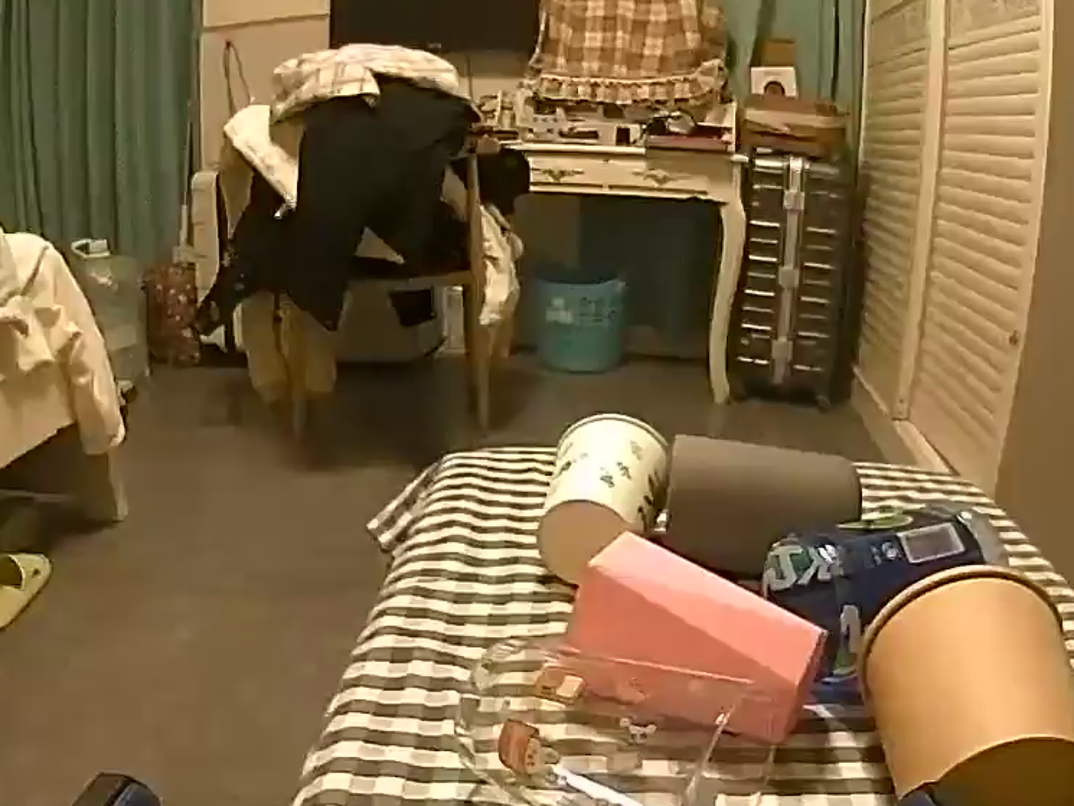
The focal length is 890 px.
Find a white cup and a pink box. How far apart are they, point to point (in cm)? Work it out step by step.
White cup: pixel (609, 479), depth ≈ 44.9 cm
Pink box: pixel (656, 610), depth ≈ 34.1 cm
Gap across the image ≈ 5.8 cm
Depth gap = 44.9 − 34.1 = 10.8 cm
Straight-line distance = √(gap across the image² + depth gap²) = √(5.8² + 10.8²) = 12.3 cm
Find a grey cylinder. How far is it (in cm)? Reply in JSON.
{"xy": [737, 499], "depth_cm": 44.1}
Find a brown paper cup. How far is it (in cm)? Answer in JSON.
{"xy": [969, 688], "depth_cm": 26.2}
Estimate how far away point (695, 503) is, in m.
0.44
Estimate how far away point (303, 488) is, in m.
1.88
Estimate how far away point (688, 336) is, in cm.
270.0
